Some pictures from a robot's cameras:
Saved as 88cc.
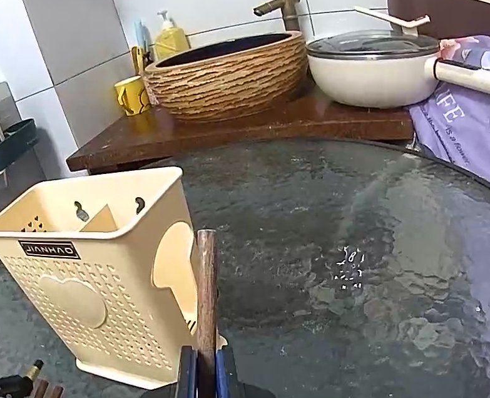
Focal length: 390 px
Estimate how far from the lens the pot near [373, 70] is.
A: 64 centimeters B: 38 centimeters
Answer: A
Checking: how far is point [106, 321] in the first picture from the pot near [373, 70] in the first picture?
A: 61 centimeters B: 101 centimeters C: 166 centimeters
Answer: A
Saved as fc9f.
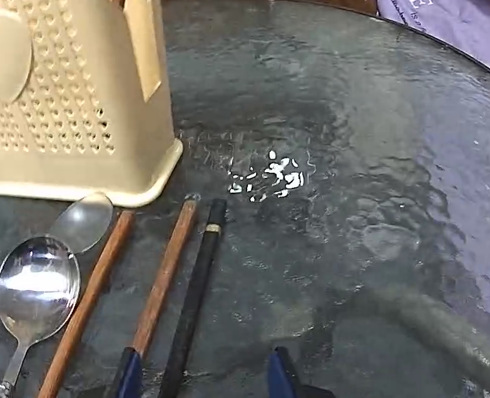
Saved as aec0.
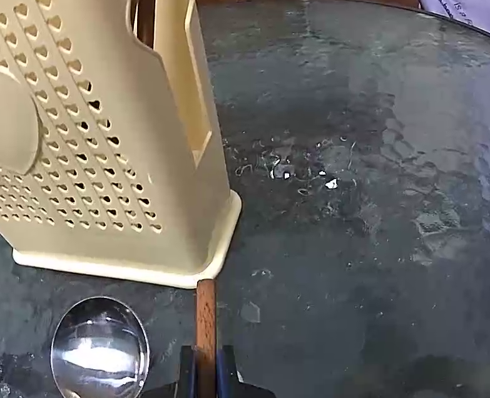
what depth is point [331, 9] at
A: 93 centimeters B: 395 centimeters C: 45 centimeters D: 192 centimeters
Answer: C
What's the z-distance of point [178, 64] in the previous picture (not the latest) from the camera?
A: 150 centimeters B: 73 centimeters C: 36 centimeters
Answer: C
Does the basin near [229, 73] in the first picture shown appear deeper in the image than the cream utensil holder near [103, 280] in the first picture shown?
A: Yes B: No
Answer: A
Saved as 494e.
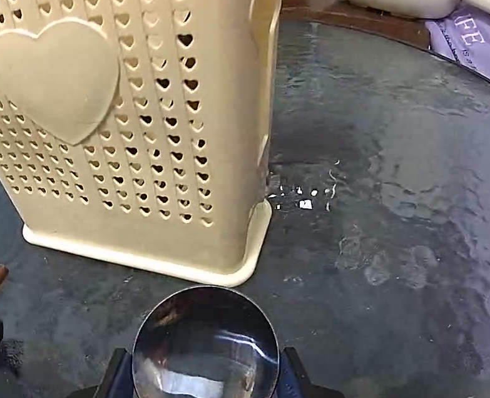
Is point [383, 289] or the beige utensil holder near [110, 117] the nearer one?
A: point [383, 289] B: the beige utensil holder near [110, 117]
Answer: B
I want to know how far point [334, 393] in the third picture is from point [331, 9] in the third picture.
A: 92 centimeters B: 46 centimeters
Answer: B
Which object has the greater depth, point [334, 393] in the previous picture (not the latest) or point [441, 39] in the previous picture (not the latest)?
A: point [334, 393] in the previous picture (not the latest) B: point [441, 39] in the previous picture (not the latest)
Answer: B
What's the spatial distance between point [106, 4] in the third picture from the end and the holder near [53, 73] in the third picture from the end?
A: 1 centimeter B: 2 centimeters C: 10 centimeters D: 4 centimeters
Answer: D
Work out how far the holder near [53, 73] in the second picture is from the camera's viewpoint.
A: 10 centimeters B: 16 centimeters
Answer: B
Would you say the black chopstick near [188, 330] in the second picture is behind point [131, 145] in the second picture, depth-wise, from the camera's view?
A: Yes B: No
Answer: B
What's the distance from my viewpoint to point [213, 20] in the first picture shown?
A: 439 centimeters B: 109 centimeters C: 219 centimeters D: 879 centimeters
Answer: B
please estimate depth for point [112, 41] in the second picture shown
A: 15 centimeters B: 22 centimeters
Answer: A
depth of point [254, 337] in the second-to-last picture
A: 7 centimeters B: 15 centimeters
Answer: B
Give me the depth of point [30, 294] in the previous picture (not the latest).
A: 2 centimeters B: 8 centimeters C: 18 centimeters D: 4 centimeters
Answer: C
